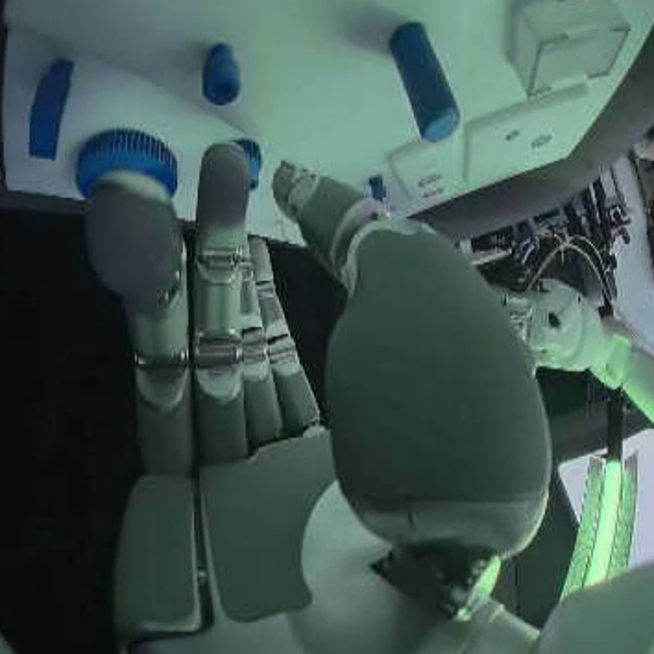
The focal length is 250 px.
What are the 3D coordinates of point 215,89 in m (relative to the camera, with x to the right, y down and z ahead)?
(-0.036, -0.059, 0.059)

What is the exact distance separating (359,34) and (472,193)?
0.28 metres

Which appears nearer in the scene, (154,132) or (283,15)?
(283,15)

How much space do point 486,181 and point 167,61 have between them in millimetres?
319

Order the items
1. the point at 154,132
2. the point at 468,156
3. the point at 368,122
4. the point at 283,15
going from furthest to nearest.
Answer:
the point at 468,156 > the point at 368,122 > the point at 154,132 > the point at 283,15

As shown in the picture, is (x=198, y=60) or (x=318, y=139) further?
(x=318, y=139)

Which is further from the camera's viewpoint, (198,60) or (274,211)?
(274,211)

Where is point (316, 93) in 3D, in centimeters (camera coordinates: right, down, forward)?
(-0.5, -8.4, 9.2)

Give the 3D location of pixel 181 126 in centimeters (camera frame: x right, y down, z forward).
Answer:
(-7.2, -7.7, 9.3)

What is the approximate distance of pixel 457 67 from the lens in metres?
0.09

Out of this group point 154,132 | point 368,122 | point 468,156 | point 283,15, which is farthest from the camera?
point 468,156

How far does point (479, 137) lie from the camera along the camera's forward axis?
14.6cm

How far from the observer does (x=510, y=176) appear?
23.4 centimetres

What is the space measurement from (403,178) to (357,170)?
4.3cm

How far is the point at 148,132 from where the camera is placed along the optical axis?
88 millimetres

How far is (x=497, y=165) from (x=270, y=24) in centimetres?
25.0

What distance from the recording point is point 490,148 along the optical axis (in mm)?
163

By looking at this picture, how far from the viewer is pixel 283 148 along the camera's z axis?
5.23 inches

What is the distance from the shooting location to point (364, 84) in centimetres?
9.1

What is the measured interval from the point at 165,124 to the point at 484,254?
5.494 feet

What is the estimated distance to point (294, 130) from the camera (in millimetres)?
117

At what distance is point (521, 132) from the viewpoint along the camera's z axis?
0.14m
